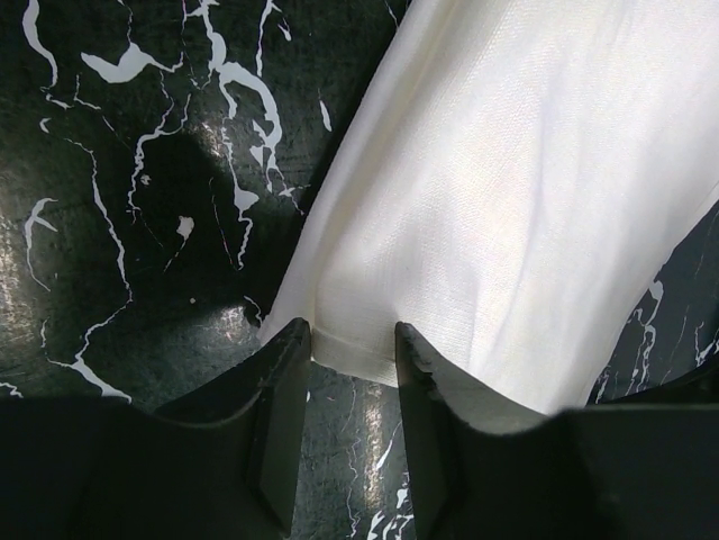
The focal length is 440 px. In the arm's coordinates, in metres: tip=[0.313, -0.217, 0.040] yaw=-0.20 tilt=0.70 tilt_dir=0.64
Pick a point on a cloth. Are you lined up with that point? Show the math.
Cloth: at (522, 169)
Where the gripper would land if lowered straight down: (331, 309)
Offset right in the image ≈ 0.091 m
Offset up in the image ≈ 0.047 m
Image right, in the arm's axes = (cos(yaw), sin(yaw)) = (cos(-0.20), sin(-0.20)) = (0.980, -0.199)
Image up, in the arm's axes = (-sin(yaw), cos(yaw)) = (0.199, 0.980)
Move = offset right × image right + offset up × image up = 0.091 × (0.980, -0.199) + 0.047 × (0.199, 0.980) = (0.099, 0.028) m
New position = tip + move = (0.313, -0.217) + (0.099, 0.028) = (0.412, -0.189) m
Distance to move = √(0.099² + 0.028²) = 0.103 m
Lined up (within 0.02 m)? 0.103 ≥ 0.02, so no
